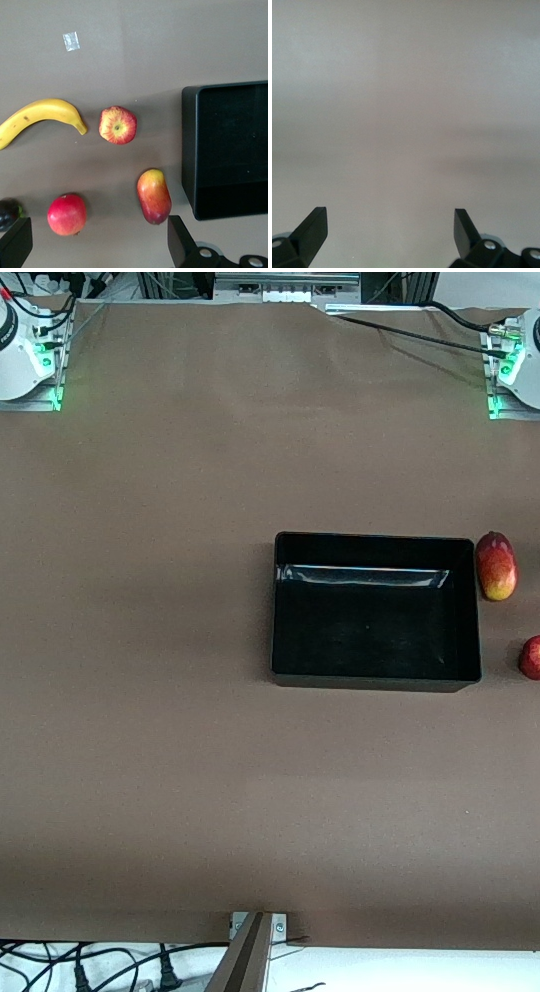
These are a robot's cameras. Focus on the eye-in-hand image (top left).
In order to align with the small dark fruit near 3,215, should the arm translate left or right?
left
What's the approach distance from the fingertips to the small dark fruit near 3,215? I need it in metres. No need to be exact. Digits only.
0.28
